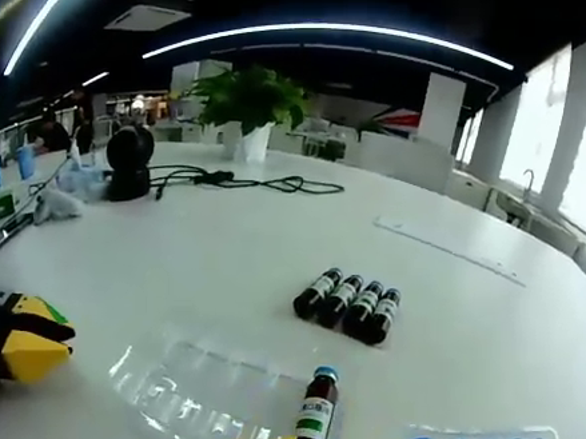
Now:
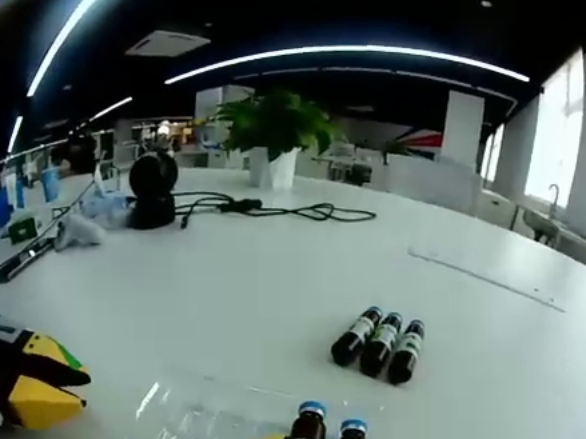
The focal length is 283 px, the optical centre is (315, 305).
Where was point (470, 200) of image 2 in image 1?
[443, 180]
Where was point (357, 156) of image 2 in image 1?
[331, 133]
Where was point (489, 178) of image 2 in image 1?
[464, 160]
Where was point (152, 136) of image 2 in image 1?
[127, 111]
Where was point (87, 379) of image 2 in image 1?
[72, 333]
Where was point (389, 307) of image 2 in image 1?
[351, 270]
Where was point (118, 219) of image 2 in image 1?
[94, 192]
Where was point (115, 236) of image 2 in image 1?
[92, 208]
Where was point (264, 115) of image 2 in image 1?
[241, 90]
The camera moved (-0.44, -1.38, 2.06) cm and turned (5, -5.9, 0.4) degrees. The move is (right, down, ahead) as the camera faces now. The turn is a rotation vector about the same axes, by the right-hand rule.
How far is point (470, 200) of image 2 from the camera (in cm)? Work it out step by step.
Match in image 1: (443, 180)
Lens distortion: too large to triangulate
Depth ≈ 114.0 cm
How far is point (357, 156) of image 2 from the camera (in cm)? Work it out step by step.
Match in image 1: (331, 133)
Lens distortion: too large to triangulate
Depth ≈ 394.1 cm
